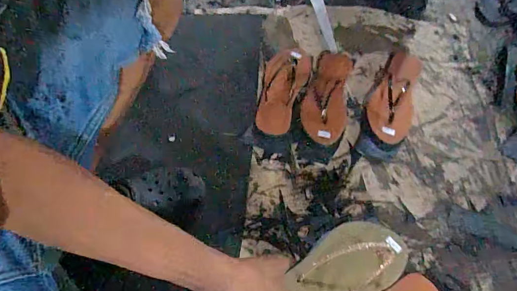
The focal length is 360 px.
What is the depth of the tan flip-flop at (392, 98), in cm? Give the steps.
Endpoints: (401, 48), (383, 145)
Actual size ~ 20.8 cm
Size in the image = sqrt((401 - 383)**2 + (145 - 48)**2) = 99 px
Depth = focal length * actual size / size in the image = 360 * 20.8 / 99 = 75.6 cm
